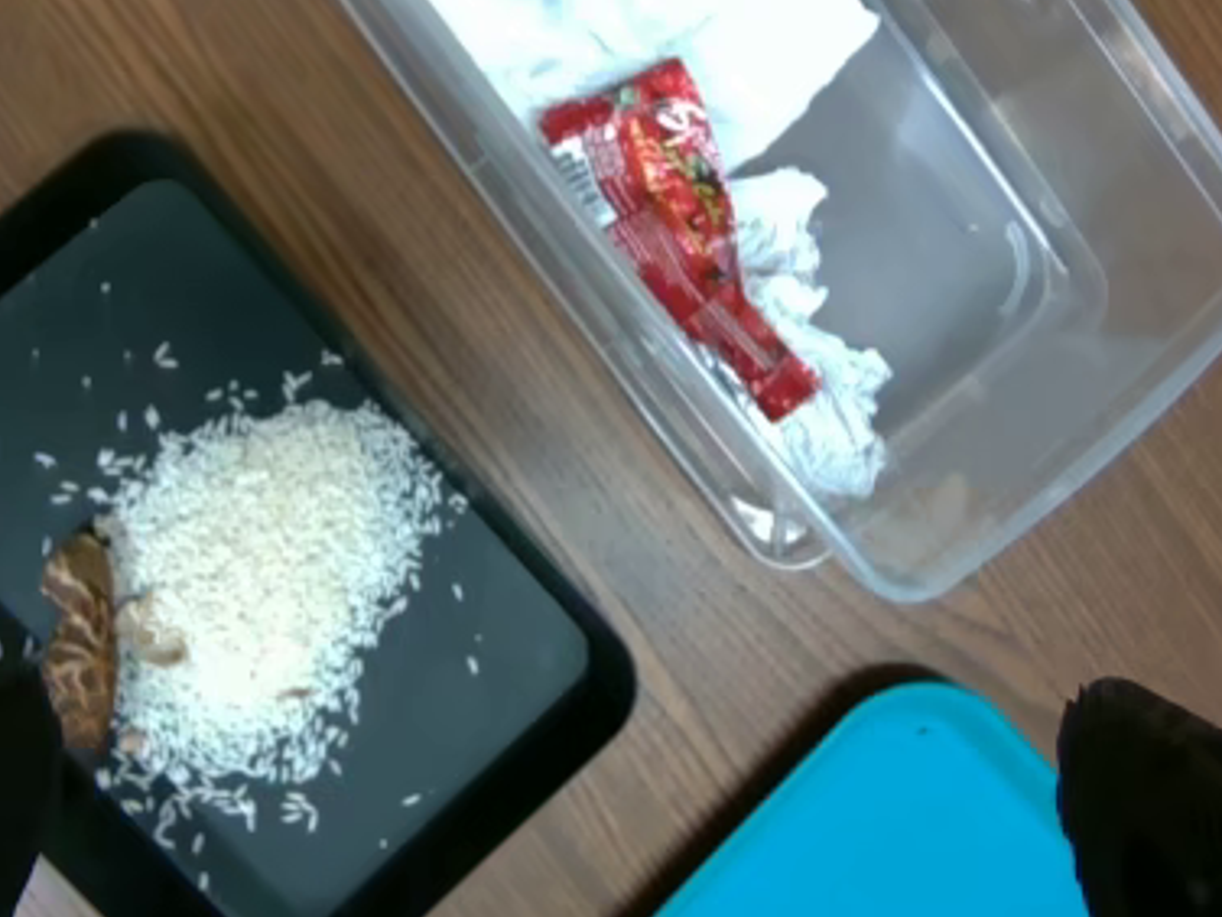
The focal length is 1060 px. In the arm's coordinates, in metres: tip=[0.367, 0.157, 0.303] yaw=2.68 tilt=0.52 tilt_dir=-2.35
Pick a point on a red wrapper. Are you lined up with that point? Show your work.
Red wrapper: at (632, 138)
Going straight down, the gripper lands at: (416, 469)
Gap right in the picture ≈ 0.073 m
Gap up in the picture ≈ 0.121 m
Picture right, in the arm's axes = (cos(yaw), sin(yaw)) = (cos(2.68), sin(2.68)) = (-0.895, 0.445)
Picture up, in the arm's axes = (-sin(yaw), cos(yaw)) = (-0.445, -0.895)
Move = gap right · picture right + gap up · picture up = 0.073 · (-0.895, 0.445) + 0.121 · (-0.445, -0.895) = (-0.119, -0.076) m
Target = tip + move = (0.367, 0.157) + (-0.119, -0.076) = (0.248, 0.081) m
Distance to move = √((-0.119)² + (-0.076)²) = 0.141 m
Lined up (within 0.02 m)? 0.141 ≥ 0.02, so no
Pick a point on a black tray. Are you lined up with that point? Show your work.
Black tray: at (118, 268)
Going straight down, the gripper lands at: (416, 469)
Gap right in the picture ≈ -0.109 m
Gap up in the picture ≈ 0.073 m
Picture right, in the arm's axes = (cos(yaw), sin(yaw)) = (cos(2.68), sin(2.68)) = (-0.895, 0.445)
Picture up, in the arm's axes = (-sin(yaw), cos(yaw)) = (-0.445, -0.895)
Move = gap right · picture right + gap up · picture up = -0.109 · (-0.895, 0.445) + 0.073 · (-0.445, -0.895) = (0.065, -0.114) m
Target = tip + move = (0.367, 0.157) + (0.065, -0.114) = (0.432, 0.043) m
Distance to move = √(0.065² + (-0.114)²) = 0.131 m
Lined up (within 0.02 m)? 0.131 ≥ 0.02, so no
